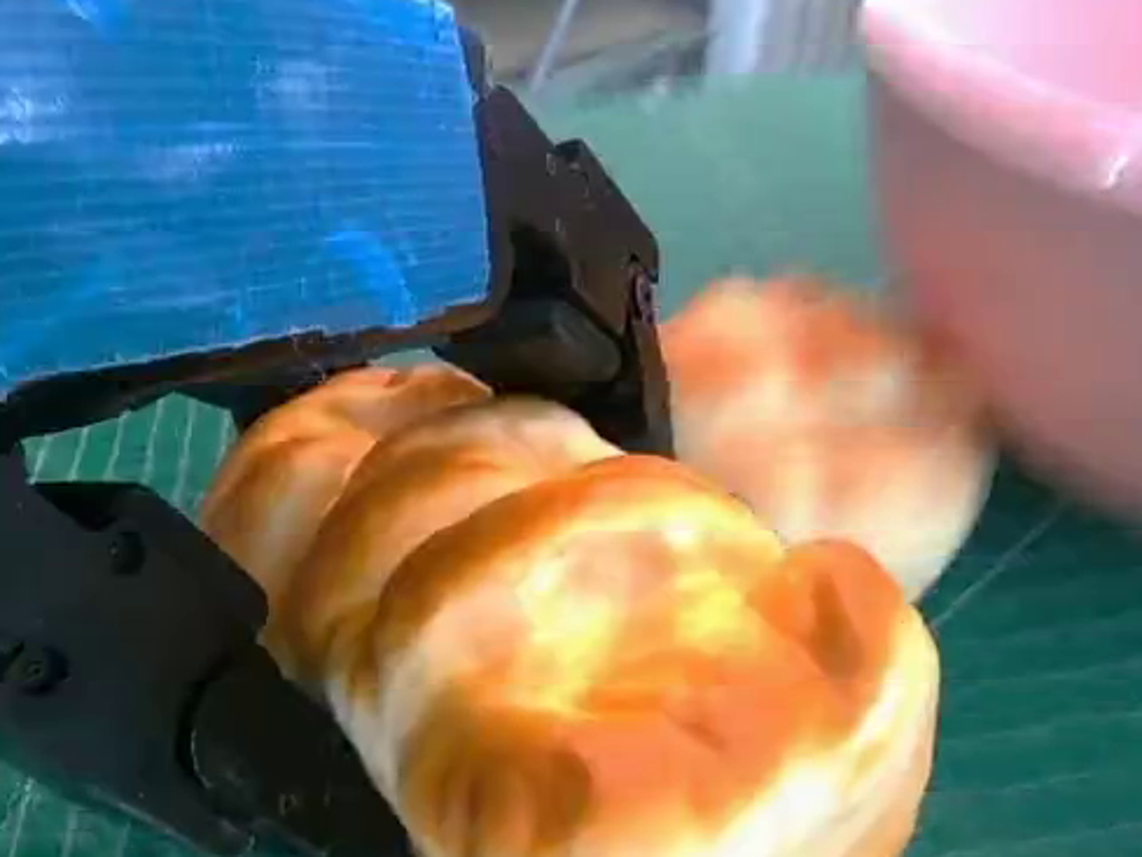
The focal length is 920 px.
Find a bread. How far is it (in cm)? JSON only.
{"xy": [823, 409], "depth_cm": 17.6}
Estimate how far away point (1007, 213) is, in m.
0.153
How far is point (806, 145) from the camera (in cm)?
35.0
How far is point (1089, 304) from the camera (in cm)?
14.9
